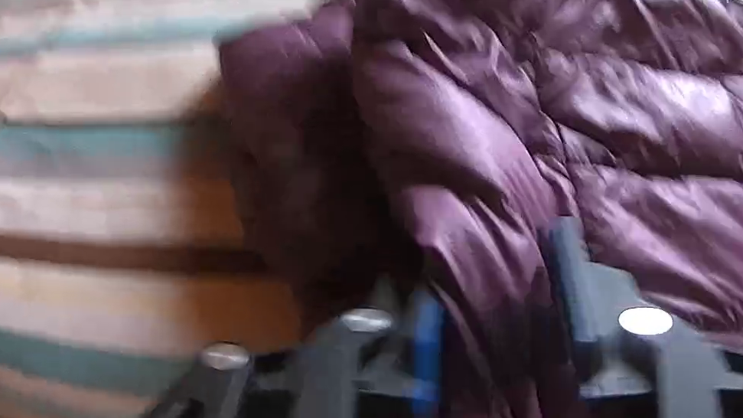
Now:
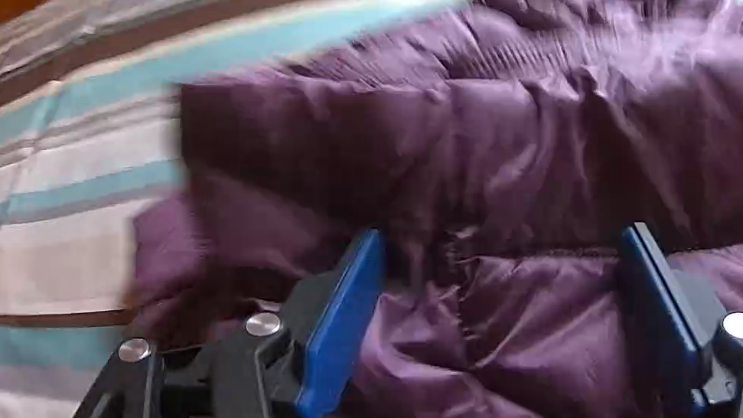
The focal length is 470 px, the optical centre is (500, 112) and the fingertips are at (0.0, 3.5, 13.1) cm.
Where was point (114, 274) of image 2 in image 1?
[174, 88]
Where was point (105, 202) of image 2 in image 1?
[166, 42]
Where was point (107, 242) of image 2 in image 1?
[165, 69]
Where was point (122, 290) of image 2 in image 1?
[186, 99]
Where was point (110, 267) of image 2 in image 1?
[169, 84]
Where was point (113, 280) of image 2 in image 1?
[173, 92]
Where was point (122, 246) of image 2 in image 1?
[190, 69]
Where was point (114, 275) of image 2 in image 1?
[174, 89]
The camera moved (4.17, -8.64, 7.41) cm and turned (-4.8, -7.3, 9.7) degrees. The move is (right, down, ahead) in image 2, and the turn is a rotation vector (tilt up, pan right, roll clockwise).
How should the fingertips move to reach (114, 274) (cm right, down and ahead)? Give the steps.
Same point in image 1: (174, 88)
Lens distortion: too large to triangulate
Depth ≈ 17.3 cm
Right of the camera ≈ -20.4 cm
Down from the camera ≈ 8.6 cm
From the fingertips = (right, down, depth) - fingertips = (-20.4, 8.6, 17.3) - (0.0, 3.5, 13.1) = (-20.4, 5.1, 4.2) cm
Between the fingers? no
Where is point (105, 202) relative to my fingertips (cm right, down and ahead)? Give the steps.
Same point in image 1: (166, 42)
Lens distortion: too large to triangulate
Depth ≈ 20.3 cm
Right of the camera ≈ -23.7 cm
Down from the camera ≈ 5.4 cm
From the fingertips = (right, down, depth) - fingertips = (-23.7, 5.4, 20.3) - (0.0, 3.5, 13.1) = (-23.7, 1.9, 7.2) cm
Between the fingers? no
